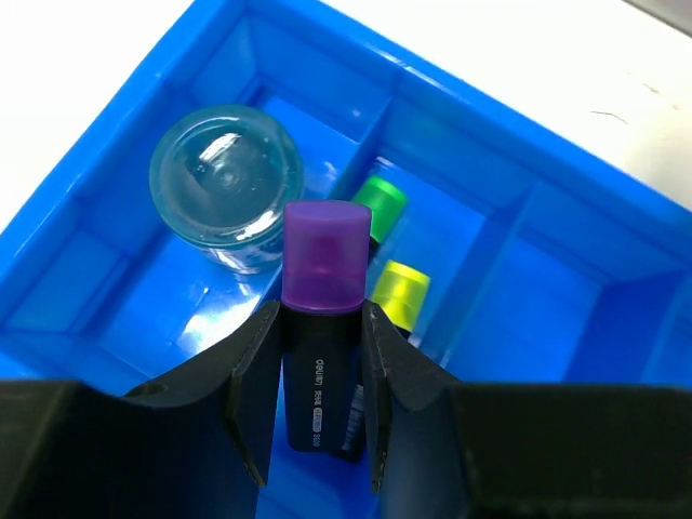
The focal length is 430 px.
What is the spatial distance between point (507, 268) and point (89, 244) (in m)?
0.223

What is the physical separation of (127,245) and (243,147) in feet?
0.301

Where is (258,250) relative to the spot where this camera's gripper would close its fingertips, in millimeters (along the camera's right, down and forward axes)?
(-30, -23, 41)

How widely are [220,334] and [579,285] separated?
21.2 cm

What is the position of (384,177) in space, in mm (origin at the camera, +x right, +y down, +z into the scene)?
(28, -52, 257)

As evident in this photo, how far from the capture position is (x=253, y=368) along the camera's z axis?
10.1 centimetres

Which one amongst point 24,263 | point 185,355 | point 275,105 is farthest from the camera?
point 275,105

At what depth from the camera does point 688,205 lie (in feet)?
0.905

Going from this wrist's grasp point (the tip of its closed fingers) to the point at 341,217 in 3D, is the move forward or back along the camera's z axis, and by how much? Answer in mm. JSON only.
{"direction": "back", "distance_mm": 28}

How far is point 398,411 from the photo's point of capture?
68 millimetres

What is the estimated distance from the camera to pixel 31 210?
0.161 m

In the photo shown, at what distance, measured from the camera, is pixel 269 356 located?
0.410 ft

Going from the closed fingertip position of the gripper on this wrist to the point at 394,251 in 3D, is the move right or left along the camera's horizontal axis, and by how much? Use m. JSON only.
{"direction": "right", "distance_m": 0.038}

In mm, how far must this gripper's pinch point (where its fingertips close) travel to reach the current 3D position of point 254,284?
99

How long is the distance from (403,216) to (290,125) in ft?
0.292

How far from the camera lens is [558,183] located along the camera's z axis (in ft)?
0.638

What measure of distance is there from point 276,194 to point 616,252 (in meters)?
0.176

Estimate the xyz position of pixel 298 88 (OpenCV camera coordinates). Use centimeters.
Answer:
(-2.2, -10.0, 24.1)

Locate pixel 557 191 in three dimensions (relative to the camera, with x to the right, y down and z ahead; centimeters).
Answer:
(10.4, -3.4, 20.0)

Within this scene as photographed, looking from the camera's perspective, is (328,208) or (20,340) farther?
(20,340)

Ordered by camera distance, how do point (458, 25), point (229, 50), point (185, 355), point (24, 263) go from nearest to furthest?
point (24, 263) → point (229, 50) → point (185, 355) → point (458, 25)

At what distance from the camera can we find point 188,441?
62mm

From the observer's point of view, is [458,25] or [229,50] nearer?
[229,50]

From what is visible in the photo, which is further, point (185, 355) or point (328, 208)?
point (185, 355)

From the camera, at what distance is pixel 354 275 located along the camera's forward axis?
0.131m

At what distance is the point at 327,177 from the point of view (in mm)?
254
